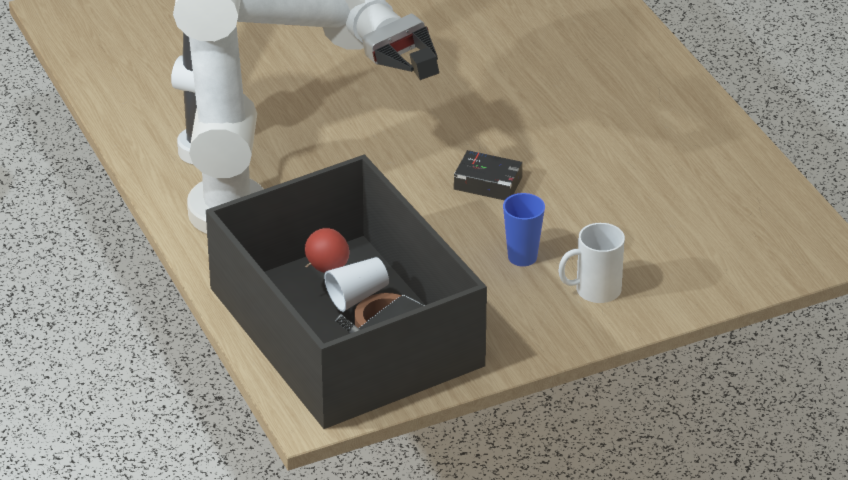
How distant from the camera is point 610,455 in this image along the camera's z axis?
5316mm

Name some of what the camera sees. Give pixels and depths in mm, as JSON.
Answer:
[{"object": "cube", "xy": [424, 63], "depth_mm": 4621}, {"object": "cup", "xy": [523, 227], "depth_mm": 4685}]

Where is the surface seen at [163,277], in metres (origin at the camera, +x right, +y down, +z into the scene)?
(-0.534, 0.077, 5.723)

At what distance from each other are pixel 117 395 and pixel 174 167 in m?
0.667

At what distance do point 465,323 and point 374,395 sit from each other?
18.6 centimetres

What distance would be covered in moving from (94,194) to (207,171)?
1.249 metres

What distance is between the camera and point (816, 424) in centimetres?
538.3

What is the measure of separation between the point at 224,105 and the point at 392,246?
36.9cm

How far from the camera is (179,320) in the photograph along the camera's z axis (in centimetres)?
561.9

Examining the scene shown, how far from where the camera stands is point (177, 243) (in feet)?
15.740

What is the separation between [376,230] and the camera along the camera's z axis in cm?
475.1

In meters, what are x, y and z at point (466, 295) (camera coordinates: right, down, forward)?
(0.067, 0.088, 4.432)

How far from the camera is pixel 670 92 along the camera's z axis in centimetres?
513.7

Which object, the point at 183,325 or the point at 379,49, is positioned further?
the point at 183,325

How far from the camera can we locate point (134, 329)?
5597 millimetres

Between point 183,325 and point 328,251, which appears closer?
point 328,251

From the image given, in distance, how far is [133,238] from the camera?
582.0 centimetres
